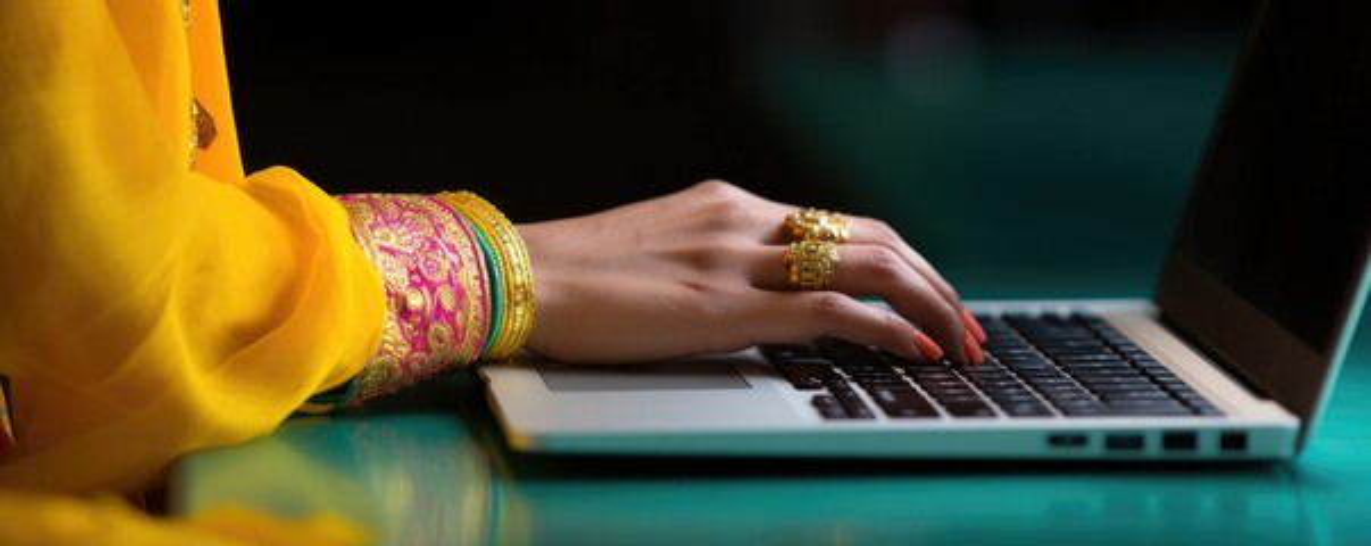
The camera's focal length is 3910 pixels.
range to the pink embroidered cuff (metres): 1.52
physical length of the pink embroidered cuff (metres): 0.07
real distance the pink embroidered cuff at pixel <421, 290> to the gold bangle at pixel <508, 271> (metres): 0.04
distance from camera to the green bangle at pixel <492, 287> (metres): 1.54
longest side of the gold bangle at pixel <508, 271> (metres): 0.06
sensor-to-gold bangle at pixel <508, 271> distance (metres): 1.55
